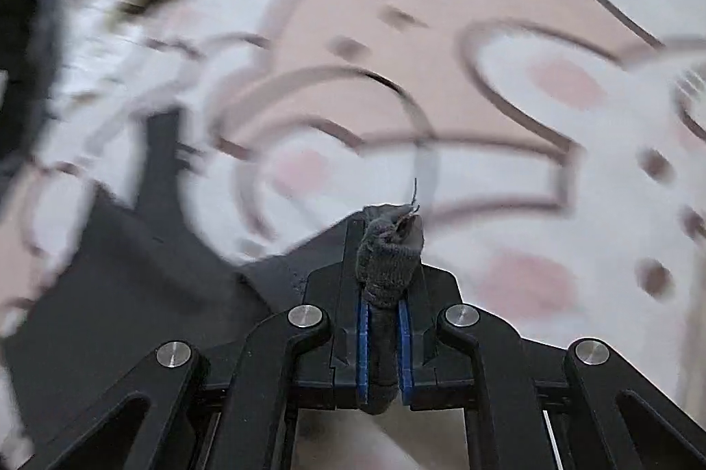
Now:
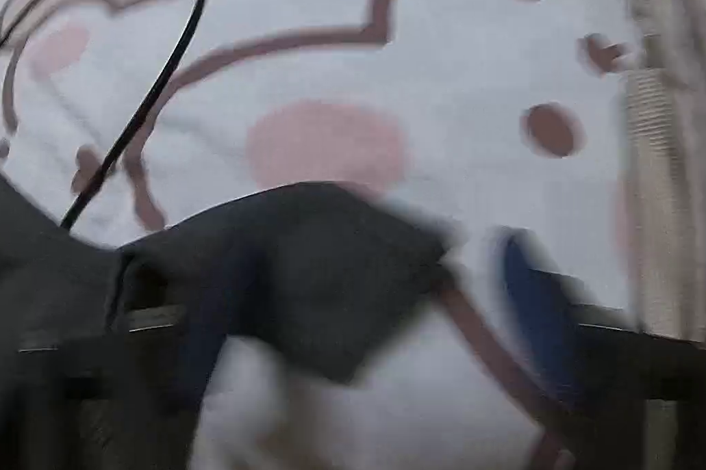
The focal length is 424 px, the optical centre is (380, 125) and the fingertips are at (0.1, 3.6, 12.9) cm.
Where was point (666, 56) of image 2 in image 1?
out of view
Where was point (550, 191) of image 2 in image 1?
[650, 319]
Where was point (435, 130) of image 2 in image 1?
[592, 278]
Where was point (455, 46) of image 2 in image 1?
[609, 219]
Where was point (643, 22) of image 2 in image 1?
out of view
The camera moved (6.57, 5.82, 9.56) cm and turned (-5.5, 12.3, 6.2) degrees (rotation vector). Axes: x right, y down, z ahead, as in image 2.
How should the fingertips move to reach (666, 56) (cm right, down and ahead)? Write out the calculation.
In image 1: out of view, so can't triangulate
Depth by eye ≈ 13.4 cm
Right of the camera ≈ 11.0 cm
Down from the camera ≈ -2.6 cm
From the fingertips = (right, down, depth) - fingertips = (11.0, -2.6, 13.4) - (0.1, 3.6, 12.9) = (10.9, -6.2, 0.5) cm
Between the fingers? no
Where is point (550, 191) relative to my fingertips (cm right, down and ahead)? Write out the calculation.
In image 1: (650, 319)
Lens distortion: too large to triangulate
Depth by eye ≈ 14.8 cm
Right of the camera ≈ 6.4 cm
Down from the camera ≈ 2.5 cm
From the fingertips = (right, down, depth) - fingertips = (6.4, 2.5, 14.8) - (0.1, 3.6, 12.9) = (6.3, -1.1, 1.9) cm
Between the fingers? no
